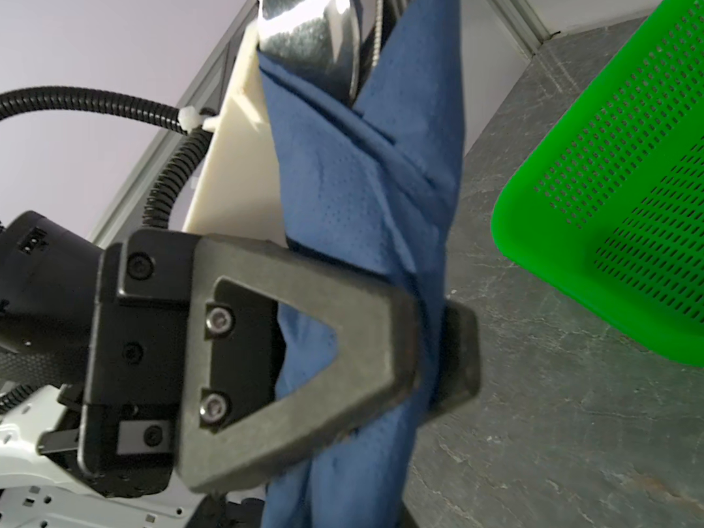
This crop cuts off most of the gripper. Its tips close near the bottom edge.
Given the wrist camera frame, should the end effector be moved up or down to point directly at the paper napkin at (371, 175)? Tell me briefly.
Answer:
Up, in its own frame.
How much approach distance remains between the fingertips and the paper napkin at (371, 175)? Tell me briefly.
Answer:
The paper napkin at (371, 175): 1.3 centimeters.
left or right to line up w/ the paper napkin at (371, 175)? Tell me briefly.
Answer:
The paper napkin at (371, 175)? right.
